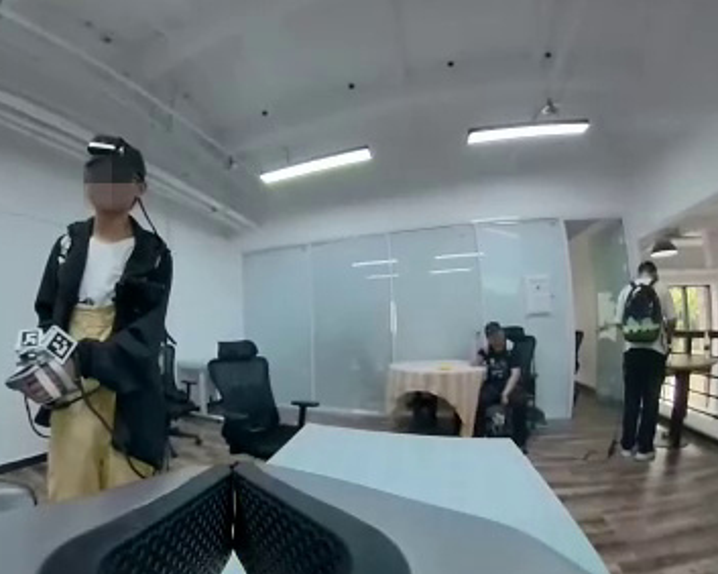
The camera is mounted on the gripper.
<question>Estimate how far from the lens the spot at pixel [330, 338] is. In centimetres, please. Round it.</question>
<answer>384 centimetres</answer>
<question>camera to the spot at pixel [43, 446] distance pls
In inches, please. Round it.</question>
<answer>53 inches</answer>
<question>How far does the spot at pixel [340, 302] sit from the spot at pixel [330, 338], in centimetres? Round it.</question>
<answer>47 centimetres</answer>
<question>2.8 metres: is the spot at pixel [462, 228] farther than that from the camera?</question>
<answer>Yes</answer>
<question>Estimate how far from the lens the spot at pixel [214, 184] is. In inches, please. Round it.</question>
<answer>141 inches</answer>
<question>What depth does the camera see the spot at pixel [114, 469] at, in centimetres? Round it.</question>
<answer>60 centimetres</answer>
